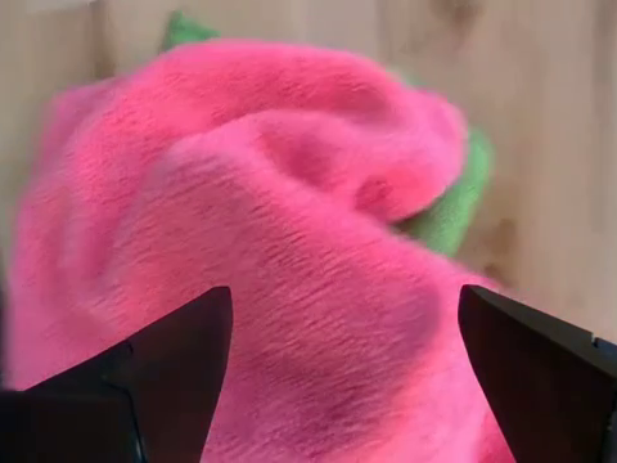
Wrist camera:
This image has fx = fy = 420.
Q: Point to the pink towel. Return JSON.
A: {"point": [277, 232]}
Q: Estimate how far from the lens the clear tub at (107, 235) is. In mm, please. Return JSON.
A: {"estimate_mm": null}
